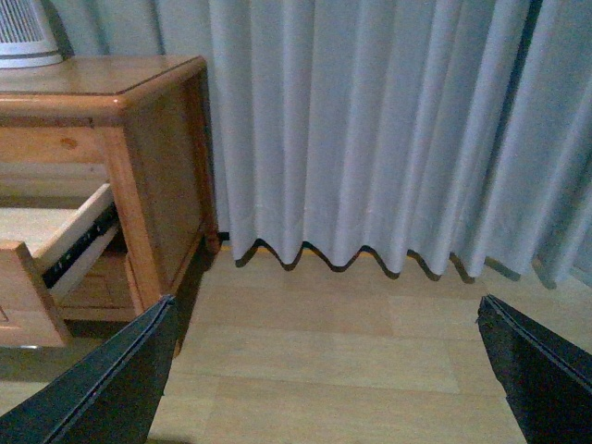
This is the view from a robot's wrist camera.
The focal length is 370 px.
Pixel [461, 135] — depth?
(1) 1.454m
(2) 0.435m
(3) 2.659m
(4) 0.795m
(4) 0.795m
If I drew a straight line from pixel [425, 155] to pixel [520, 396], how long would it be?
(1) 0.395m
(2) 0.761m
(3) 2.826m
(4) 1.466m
(2) 0.761m
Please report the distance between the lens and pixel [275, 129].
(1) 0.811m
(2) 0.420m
(1) 0.811m
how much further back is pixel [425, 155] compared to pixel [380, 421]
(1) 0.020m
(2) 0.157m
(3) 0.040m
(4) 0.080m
(2) 0.157m
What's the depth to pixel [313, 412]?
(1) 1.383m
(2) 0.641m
(2) 0.641m
